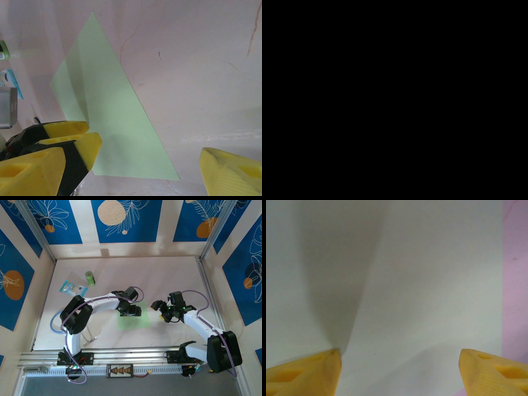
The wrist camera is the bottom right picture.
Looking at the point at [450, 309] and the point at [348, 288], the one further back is the point at [450, 309].
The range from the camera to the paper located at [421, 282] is 9.8 cm.
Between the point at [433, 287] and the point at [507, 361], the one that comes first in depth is the point at [507, 361].
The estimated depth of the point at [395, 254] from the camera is 8.7 cm.
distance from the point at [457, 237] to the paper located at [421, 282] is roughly 3.4 cm
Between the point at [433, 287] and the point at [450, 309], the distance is 2.3 cm.
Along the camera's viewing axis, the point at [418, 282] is 9.7 cm out.
